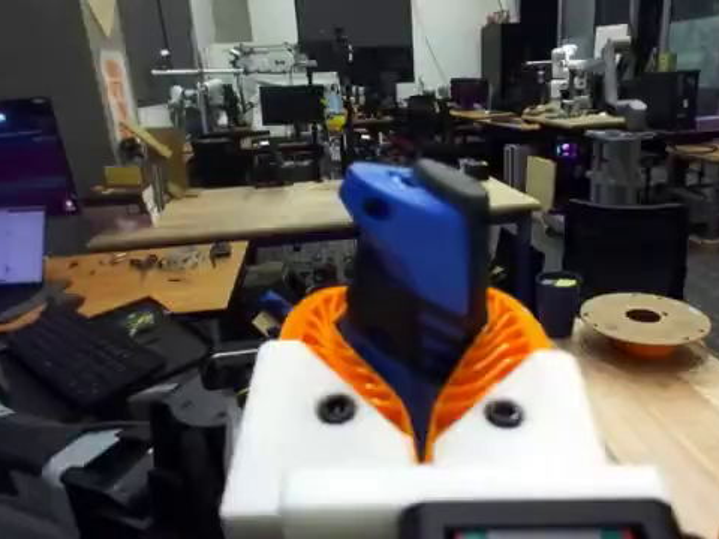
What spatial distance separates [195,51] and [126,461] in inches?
241.42

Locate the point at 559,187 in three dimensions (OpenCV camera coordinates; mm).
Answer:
(1527, -624, 4060)

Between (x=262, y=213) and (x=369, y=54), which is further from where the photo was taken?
(x=369, y=54)

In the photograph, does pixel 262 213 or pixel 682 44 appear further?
pixel 682 44

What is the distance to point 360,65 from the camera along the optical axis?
591.4 centimetres

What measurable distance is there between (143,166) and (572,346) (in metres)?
2.699

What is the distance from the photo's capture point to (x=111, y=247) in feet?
8.080

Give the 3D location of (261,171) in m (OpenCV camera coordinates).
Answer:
(-0.613, -0.621, 3.521)

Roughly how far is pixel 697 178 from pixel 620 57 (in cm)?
115.1

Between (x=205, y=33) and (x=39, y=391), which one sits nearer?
(x=39, y=391)

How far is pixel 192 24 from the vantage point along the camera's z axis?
578.4cm

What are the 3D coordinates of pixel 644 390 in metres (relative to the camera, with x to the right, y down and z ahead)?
(0.427, 0.181, 0.788)

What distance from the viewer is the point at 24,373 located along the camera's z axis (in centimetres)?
100.8

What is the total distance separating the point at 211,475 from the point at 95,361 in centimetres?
73.7

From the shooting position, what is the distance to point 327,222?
2.571 meters

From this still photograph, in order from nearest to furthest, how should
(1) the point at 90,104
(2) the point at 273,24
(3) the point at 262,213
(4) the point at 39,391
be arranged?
(4) the point at 39,391 < (3) the point at 262,213 < (1) the point at 90,104 < (2) the point at 273,24

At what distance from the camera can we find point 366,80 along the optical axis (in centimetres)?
595.0

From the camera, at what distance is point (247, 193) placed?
3375mm

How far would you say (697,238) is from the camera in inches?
147.72

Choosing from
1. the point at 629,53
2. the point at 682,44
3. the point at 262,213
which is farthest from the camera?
the point at 682,44

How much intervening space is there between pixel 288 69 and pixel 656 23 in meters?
3.762

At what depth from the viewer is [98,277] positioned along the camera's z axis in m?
1.918

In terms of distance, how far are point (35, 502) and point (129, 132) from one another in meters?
3.629
